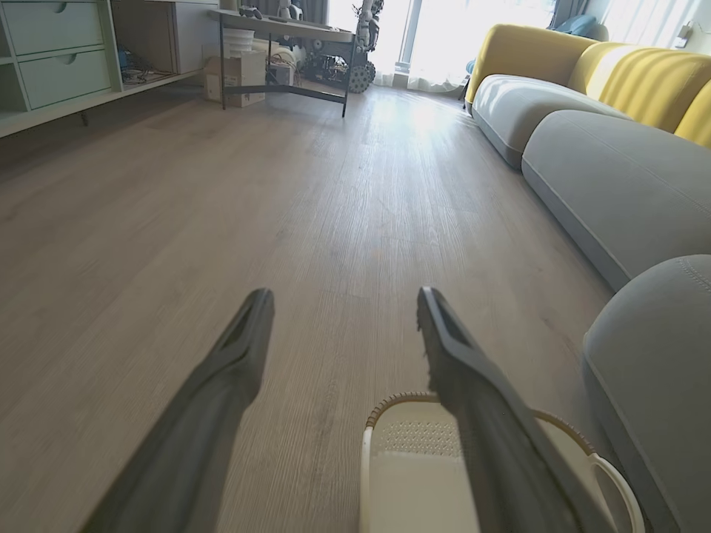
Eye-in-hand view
1. In this picture, how far from the camera is the spot at (492, 254)? (Unit: mm) A rough figure will do. Number only.
1148
2. I want to know how far the spot at (252, 242) is from the camera. (Unit: mm) A rough figure will do. Number only.
1020
3. Report the depth value at the spot at (658, 327). (Unit: mm) A rough figure will do. Number only.
514
4. Based on this photo, what's the distance between the spot at (658, 327) and the spot at (492, 254)? (Unit: mm) A rough figure will do. Number only.
647
5. Distance of the spot at (529, 246) from the lens? (Unit: mm) A rough figure will do. Number only.
1228
6. What distance separates the spot at (266, 207) from the camera? (Unit: mm) A rough figure will do. Number only.
1196
7. What is the depth value of the spot at (452, 465)? (Unit: mm) A rough figure will do. Number only.
516
